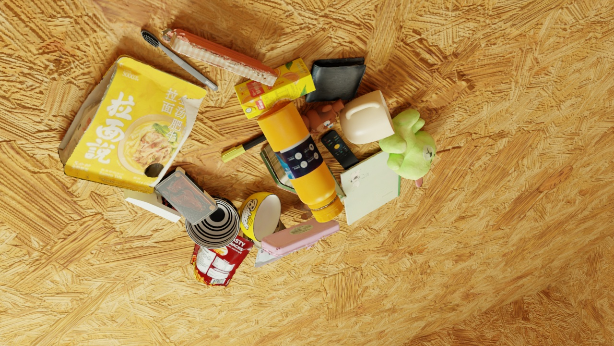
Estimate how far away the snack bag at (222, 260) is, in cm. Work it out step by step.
Edge pixels: (194, 246), (253, 246)
Real span: about 14.7 cm
Span in pixels = 253 - 194 = 59 px
Focal length: about 440 px
Distance = focal length * real span / span in pixels = 440 * 14.7 / 59 = 109.6 cm
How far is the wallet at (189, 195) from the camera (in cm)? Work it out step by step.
Edge pixels: (166, 177), (207, 216)
Real span: about 12.0 cm
Span in pixels = sqrt((207 - 166)^2 + (216 - 177)^2) = 57 px
Distance = focal length * real span / span in pixels = 440 * 12.0 / 57 = 92.6 cm
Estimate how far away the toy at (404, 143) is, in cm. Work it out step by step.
Edge pixels: (423, 119), (392, 170)
Real span: about 14.1 cm
Span in pixels = sqrt((423 - 392)^2 + (170 - 119)^2) = 60 px
Distance = focal length * real span / span in pixels = 440 * 14.1 / 60 = 103.4 cm
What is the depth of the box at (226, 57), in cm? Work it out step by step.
Edge pixels: (163, 34), (276, 80)
Real span: about 19.4 cm
Span in pixels = sqrt((276 - 163)^2 + (80 - 34)^2) = 122 px
Distance = focal length * real span / span in pixels = 440 * 19.4 / 122 = 70.0 cm
